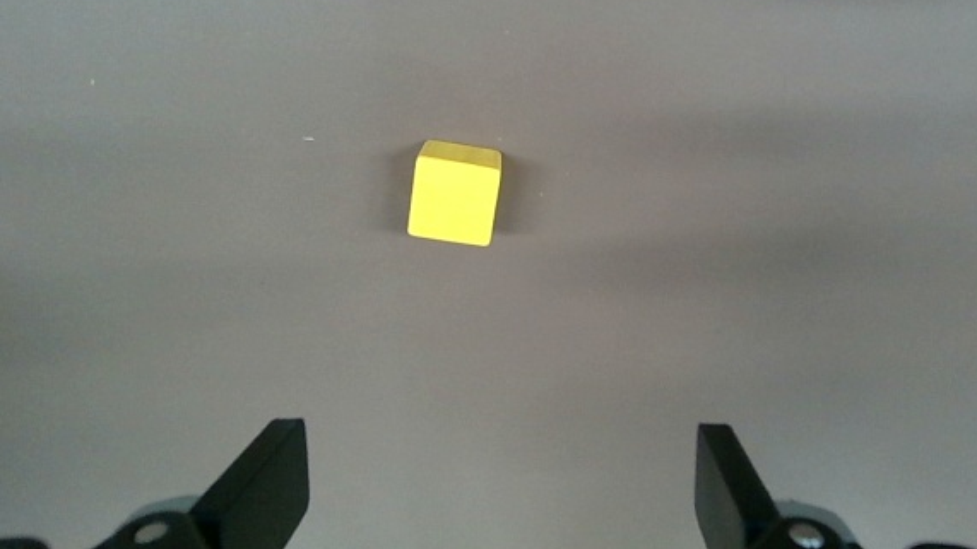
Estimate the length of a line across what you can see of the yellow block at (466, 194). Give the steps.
Actual span ≈ 5.1 cm
Endpoints: (410, 186), (498, 199)
Span in the image = sqrt((498 - 410)^2 + (199 - 186)^2) = 89 px
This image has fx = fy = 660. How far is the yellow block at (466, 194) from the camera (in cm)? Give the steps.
Depth = focal length * actual span / span in the image = 660 * 5.1 / 89 = 37.8 cm
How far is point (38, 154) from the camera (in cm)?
41.0
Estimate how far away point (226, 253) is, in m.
0.437
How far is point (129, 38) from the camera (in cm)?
39.4
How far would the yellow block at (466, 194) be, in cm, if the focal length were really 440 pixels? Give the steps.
Depth = focal length * actual span / span in the image = 440 * 5.1 / 89 = 25.2 cm
